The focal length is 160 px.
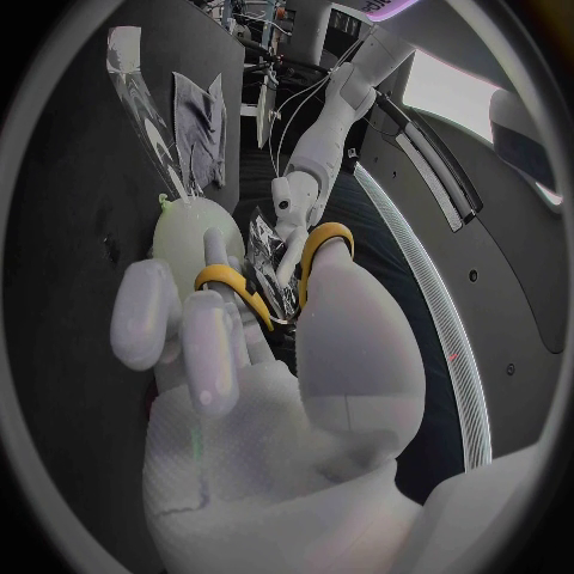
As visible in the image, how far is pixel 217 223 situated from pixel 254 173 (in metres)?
1.80

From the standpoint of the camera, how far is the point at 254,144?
214.8cm

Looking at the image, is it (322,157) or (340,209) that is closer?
(322,157)

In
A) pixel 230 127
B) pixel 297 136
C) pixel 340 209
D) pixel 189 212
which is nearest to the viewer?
pixel 189 212

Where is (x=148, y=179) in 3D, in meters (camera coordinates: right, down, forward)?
(-0.212, -0.135, 0.182)

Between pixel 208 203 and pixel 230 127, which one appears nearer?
pixel 208 203

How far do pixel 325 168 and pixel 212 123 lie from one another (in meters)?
0.32

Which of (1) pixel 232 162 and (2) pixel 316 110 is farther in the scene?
(2) pixel 316 110

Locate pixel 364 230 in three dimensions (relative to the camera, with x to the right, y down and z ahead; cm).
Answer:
(85.0, -46.7, 152.1)

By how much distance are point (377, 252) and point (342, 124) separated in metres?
1.32

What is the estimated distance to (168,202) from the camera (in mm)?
184

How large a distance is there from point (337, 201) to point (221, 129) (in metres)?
1.61

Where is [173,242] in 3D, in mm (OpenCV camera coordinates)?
(-146, -47, 185)

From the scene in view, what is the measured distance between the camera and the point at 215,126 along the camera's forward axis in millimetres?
346

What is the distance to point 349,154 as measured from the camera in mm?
2313

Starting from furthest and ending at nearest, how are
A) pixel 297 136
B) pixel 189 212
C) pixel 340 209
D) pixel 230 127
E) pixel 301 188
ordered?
pixel 297 136, pixel 340 209, pixel 230 127, pixel 301 188, pixel 189 212

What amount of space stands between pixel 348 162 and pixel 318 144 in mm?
2871

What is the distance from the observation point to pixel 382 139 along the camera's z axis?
1697 mm

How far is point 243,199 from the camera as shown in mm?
1375

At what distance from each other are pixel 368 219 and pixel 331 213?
1.764 feet

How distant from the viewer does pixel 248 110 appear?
1.13 metres

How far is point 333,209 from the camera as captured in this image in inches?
62.15

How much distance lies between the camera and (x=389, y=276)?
48.53 inches
